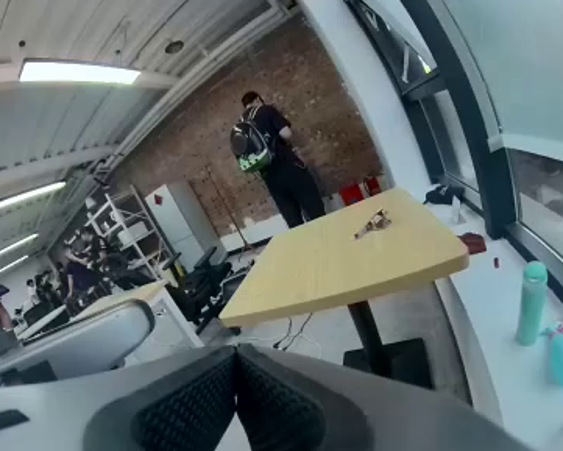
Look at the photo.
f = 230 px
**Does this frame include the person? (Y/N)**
Y

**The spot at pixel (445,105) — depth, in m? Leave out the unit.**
1.41

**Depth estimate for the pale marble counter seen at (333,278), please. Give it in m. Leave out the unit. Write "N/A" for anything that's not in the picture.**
N/A

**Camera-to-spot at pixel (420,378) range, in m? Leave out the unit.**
0.84

